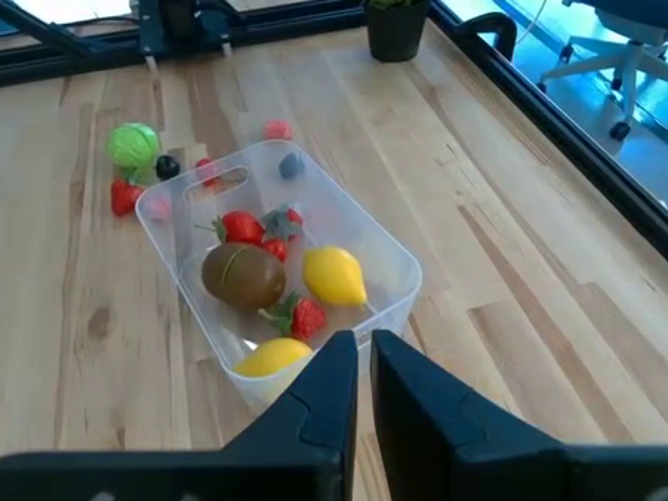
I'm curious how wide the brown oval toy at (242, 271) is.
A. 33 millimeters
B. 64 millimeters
B. 64 millimeters
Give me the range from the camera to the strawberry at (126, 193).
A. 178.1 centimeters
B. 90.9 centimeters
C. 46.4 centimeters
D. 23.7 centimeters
C. 46.4 centimeters
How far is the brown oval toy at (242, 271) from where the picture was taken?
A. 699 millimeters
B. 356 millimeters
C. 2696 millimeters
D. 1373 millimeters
B. 356 millimeters
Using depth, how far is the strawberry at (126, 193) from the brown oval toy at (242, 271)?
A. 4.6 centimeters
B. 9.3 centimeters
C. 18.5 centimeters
C. 18.5 centimeters
